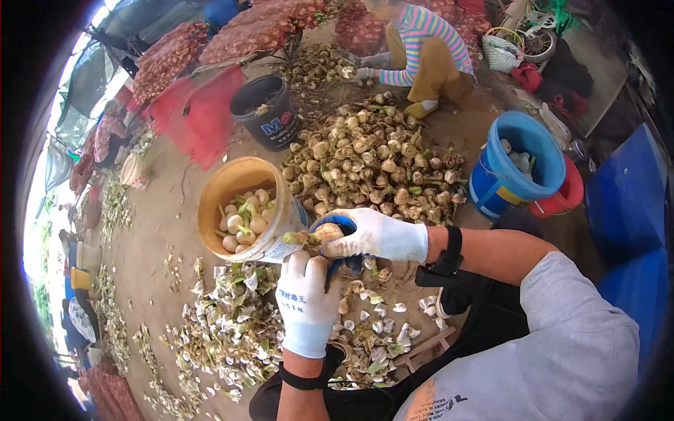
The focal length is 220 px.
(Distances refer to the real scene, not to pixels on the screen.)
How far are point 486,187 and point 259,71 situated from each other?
2.024 meters

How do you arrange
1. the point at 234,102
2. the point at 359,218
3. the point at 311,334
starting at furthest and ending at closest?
the point at 234,102, the point at 359,218, the point at 311,334

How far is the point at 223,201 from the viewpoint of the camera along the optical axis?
2.223ft

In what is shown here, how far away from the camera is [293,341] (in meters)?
0.261

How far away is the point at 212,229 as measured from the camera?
0.622 meters

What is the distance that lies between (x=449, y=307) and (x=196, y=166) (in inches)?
64.06

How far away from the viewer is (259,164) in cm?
70.5

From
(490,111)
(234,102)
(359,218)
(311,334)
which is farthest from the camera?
(490,111)

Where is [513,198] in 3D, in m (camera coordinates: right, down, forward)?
(0.570, -0.063, 0.615)

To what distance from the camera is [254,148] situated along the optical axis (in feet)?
3.747

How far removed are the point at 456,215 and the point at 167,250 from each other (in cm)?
169.8

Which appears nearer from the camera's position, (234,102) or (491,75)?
(234,102)

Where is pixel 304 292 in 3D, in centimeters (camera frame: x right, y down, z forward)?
(-5.9, 9.4, 24.9)

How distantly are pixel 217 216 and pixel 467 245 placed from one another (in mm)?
760

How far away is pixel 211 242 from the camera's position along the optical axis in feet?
1.835

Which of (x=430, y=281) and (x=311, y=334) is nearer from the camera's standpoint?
(x=311, y=334)

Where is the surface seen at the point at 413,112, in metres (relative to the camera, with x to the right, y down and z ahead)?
(0.311, -0.530, 0.995)

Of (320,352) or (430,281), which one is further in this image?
(430,281)

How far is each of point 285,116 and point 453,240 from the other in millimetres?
924

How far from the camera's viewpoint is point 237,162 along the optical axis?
64.1 cm

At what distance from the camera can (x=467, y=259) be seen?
275 mm

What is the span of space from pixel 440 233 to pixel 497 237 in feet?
0.297

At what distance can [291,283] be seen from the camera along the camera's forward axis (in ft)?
0.860
